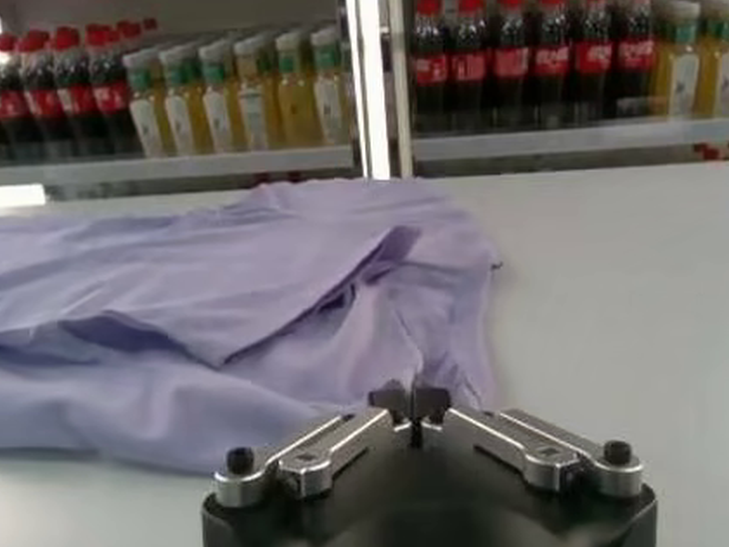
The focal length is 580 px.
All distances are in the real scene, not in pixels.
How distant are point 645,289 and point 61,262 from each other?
0.415m

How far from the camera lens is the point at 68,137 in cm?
117.7

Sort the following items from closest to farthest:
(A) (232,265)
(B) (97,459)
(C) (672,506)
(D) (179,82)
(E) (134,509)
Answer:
1. (C) (672,506)
2. (E) (134,509)
3. (B) (97,459)
4. (A) (232,265)
5. (D) (179,82)

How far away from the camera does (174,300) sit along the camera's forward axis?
1.210 feet

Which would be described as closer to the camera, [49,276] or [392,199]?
[49,276]

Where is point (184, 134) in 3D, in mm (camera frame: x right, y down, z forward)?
(-344, -268, 1121)

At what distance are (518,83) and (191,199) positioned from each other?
2.160 ft

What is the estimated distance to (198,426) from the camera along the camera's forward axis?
0.254 metres

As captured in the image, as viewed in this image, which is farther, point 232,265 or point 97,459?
point 232,265

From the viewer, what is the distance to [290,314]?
0.338 m

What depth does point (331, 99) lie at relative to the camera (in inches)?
41.30

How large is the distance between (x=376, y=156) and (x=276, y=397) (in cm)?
75.4

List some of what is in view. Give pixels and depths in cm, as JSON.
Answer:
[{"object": "shirt", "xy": [148, 314], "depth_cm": 33.0}]

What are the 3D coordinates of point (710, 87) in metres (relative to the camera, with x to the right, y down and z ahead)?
(0.594, -0.319, 0.947)

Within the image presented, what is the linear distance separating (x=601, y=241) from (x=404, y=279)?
145 mm

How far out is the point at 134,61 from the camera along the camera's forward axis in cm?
109.1

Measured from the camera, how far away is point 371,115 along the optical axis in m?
0.940

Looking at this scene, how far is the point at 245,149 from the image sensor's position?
112.2cm
